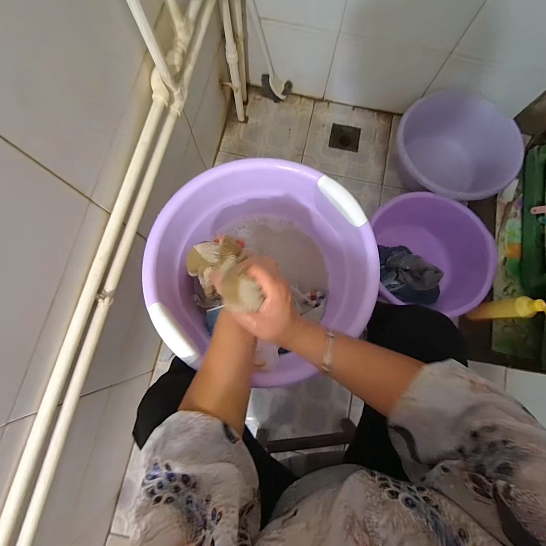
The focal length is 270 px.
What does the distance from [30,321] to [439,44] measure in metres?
1.160

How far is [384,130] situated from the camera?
1009 mm

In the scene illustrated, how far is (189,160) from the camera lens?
2.532 ft

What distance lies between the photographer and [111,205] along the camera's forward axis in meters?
0.475

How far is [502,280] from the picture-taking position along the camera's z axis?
0.857 metres

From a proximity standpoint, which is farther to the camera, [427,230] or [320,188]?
[427,230]

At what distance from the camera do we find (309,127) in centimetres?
100.7

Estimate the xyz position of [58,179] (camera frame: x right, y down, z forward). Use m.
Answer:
(-0.286, -0.124, 0.365)

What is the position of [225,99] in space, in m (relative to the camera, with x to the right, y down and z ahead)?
(-0.164, -0.595, 0.939)

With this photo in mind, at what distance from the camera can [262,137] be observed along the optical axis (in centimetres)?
98.7

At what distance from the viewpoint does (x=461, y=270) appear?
0.864 m

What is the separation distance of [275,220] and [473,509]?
1.766 feet

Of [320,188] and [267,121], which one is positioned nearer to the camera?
[320,188]

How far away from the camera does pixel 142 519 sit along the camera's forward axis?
0.838ft

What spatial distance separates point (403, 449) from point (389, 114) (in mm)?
1092

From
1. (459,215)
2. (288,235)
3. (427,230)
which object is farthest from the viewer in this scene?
(427,230)

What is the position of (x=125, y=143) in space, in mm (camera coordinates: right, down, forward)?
(-259, -227, 481)

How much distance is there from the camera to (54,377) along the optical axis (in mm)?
426

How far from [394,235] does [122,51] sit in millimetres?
923

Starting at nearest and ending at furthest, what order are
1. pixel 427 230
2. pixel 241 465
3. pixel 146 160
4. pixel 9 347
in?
1. pixel 241 465
2. pixel 9 347
3. pixel 146 160
4. pixel 427 230

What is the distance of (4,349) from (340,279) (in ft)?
1.743

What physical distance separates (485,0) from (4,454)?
130.7cm

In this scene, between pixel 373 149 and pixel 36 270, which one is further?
pixel 373 149
